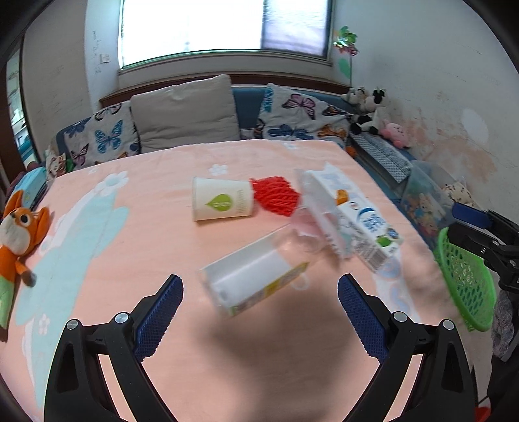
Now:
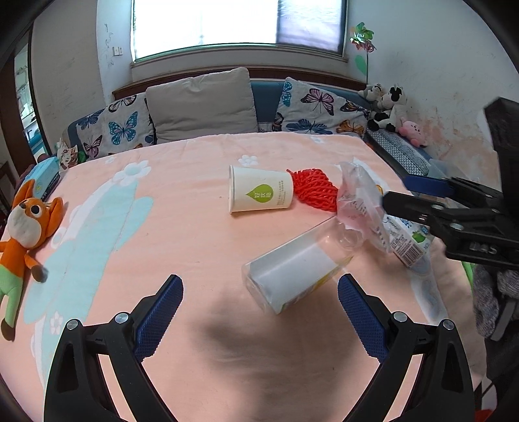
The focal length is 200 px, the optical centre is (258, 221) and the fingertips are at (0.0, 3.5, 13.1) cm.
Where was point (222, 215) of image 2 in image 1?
[189, 223]
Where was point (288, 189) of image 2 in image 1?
[248, 198]
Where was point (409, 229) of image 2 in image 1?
[373, 233]
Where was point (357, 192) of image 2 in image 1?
[304, 199]
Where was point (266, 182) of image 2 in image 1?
[225, 192]
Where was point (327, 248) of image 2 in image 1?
[286, 254]
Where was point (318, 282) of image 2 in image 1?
[269, 288]
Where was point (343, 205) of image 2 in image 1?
[295, 212]
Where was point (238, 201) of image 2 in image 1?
[200, 211]
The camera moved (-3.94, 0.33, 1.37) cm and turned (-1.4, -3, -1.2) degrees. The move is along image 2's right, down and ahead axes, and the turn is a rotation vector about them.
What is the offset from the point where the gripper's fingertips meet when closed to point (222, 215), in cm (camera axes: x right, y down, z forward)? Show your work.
Match in image 1: (189, 223)
Lens distortion: too large to triangulate
Depth by eye: about 28.6 cm
Right of the camera: about -5.3 cm
Down from the camera: about -0.8 cm
From the fingertips = (right, down, depth) - fingertips = (-5.3, -0.8, 28.6) - (0.0, 3.5, 13.1) = (-5.3, -4.3, 15.5) cm
Would closing now pinch that exact spot? no
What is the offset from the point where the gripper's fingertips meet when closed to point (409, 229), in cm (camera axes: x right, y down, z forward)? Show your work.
Match in image 1: (373, 233)
Lens distortion: too large to triangulate
Depth by eye: about 21.7 cm
Right of the camera: about 20.6 cm
Down from the camera: about 1.2 cm
From the fingertips = (right, down, depth) - fingertips = (20.6, 1.2, 21.7) - (0.0, 3.5, 13.1) = (20.6, -2.3, 8.6) cm
Would closing now pinch that exact spot? no
